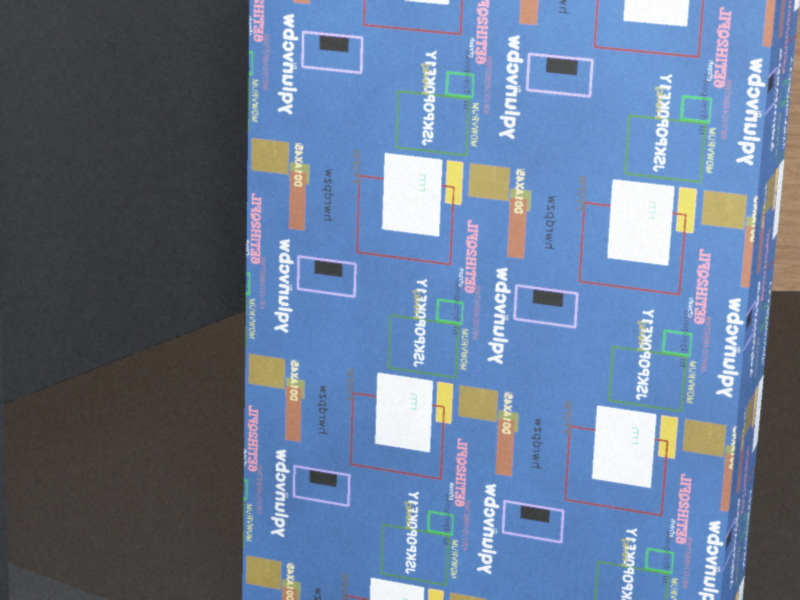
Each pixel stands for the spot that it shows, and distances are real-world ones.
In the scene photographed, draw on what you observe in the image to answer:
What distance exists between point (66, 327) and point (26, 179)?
0.067 m

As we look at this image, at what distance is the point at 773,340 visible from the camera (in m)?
1.228

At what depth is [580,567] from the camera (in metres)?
0.733

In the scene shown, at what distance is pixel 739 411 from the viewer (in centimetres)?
70.1

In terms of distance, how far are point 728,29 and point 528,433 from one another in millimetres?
162

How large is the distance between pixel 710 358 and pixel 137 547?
329mm

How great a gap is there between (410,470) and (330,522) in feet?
0.133

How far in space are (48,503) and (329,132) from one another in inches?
12.63

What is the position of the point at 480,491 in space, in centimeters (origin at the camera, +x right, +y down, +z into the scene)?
(2.9, 7.0, 73.7)

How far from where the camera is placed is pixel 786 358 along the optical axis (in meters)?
1.197

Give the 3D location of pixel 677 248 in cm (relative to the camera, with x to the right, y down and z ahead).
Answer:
(9.4, -1.7, 68.7)

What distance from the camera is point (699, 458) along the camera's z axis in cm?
70.6

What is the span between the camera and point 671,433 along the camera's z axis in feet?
2.318

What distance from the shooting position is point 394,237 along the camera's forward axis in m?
0.720

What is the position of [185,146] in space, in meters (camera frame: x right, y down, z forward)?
(-0.088, -0.063, 0.831)

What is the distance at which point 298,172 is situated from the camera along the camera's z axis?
725mm

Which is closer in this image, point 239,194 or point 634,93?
point 634,93

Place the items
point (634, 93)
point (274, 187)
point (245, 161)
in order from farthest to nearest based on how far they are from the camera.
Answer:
point (245, 161), point (274, 187), point (634, 93)

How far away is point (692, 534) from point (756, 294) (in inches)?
3.47

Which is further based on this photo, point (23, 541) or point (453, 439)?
point (23, 541)

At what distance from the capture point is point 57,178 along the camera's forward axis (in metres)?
0.771

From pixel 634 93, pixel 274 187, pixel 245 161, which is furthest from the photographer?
pixel 245 161
